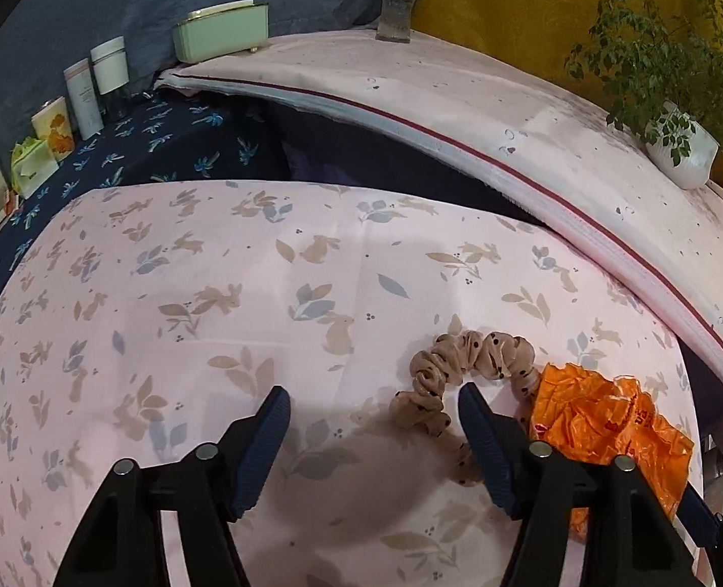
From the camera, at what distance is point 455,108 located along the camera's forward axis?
240 millimetres

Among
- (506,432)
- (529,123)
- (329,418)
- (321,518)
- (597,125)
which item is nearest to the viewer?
(506,432)

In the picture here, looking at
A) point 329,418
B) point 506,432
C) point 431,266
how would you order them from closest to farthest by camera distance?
point 506,432
point 329,418
point 431,266

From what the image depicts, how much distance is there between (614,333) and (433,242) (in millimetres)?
145

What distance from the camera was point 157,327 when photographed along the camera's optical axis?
0.146 metres

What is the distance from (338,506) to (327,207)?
0.180m

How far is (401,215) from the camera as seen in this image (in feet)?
0.685

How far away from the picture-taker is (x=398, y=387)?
0.138 meters

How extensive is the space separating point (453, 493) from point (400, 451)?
0.101 feet

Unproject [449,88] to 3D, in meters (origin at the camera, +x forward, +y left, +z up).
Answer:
(0.331, -0.111, 0.269)

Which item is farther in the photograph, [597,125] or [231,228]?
[597,125]

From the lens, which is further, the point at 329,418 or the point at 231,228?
the point at 231,228

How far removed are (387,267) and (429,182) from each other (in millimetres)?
128

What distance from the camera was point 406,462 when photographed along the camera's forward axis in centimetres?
11.8

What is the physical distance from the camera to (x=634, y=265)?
0.174 metres

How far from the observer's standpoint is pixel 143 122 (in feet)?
1.389

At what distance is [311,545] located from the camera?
0.094 meters

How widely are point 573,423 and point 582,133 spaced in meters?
0.417

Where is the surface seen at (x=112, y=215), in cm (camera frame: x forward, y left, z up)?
(21.7, 23.4, 7.5)

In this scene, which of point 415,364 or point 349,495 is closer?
point 349,495

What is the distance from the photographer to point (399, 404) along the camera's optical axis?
0.123m

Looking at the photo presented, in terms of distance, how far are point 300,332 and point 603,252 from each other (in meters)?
0.229

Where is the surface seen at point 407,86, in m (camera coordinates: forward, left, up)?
(0.264, -0.045, 0.212)
